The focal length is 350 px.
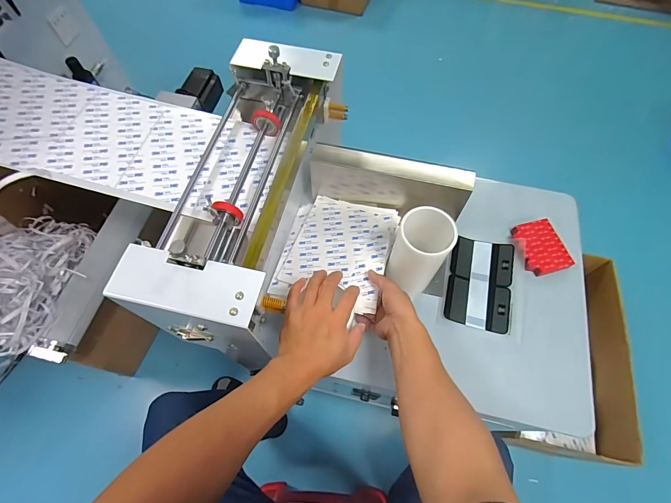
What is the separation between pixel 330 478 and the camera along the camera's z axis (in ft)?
3.487

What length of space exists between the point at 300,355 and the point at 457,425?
0.195 metres

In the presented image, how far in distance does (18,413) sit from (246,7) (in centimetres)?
217.9

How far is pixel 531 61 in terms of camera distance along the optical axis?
85.94 inches

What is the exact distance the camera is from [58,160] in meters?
0.569

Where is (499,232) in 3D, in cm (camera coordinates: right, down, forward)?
(34.8, -4.0, 75.3)

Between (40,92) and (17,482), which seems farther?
(17,482)

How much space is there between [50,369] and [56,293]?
0.630 m

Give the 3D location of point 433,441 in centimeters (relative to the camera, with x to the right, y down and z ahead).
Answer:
(10.8, 21.1, 39.3)

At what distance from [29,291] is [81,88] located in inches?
14.81

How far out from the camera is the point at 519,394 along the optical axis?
2.026 feet

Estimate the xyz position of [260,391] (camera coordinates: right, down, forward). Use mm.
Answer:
(-81, 151, 383)

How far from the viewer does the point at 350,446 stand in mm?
1080

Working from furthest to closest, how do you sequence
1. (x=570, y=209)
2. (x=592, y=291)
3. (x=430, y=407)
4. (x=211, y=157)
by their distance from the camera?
(x=592, y=291) > (x=570, y=209) > (x=211, y=157) > (x=430, y=407)

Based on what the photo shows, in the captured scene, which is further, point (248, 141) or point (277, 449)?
point (277, 449)

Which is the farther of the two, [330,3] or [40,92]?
[330,3]

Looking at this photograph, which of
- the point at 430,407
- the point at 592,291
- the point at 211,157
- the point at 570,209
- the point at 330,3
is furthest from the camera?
the point at 330,3

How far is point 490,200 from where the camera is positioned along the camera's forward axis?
781 millimetres

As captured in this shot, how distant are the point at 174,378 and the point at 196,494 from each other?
1.067m

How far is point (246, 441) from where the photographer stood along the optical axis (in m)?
0.352

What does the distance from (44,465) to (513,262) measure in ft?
4.800

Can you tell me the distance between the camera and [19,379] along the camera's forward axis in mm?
1139

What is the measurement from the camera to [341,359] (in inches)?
18.01
